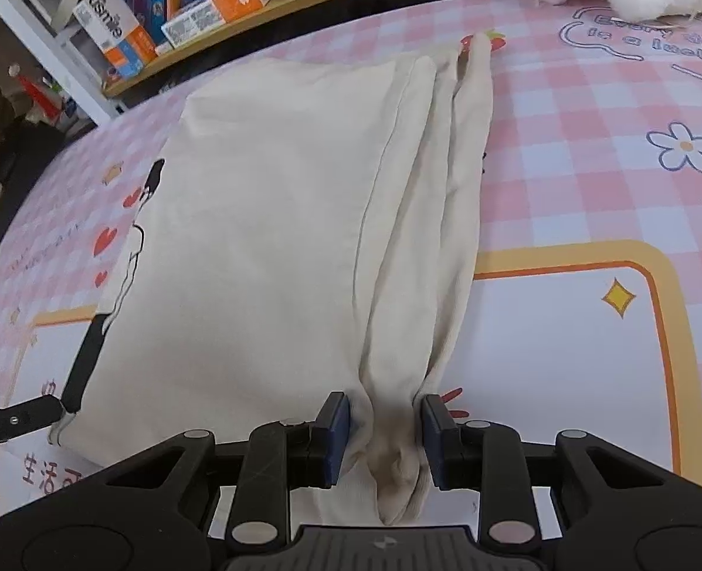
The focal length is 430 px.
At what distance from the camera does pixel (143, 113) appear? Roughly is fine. Pixel (143, 113) sits about 0.51 meters away.
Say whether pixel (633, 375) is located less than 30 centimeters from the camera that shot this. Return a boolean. true
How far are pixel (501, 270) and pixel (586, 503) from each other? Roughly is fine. About 0.14 meters apart.
